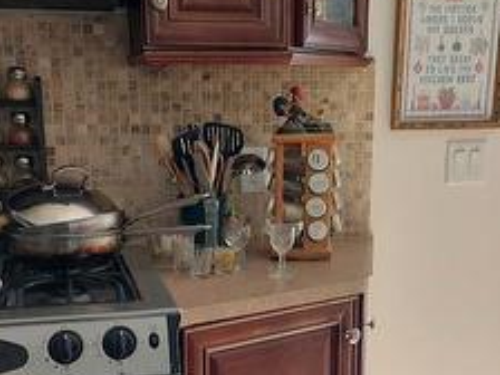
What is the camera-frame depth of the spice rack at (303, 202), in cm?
178.3
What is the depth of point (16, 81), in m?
1.79
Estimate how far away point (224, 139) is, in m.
1.90
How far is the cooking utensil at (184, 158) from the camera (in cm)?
181.3
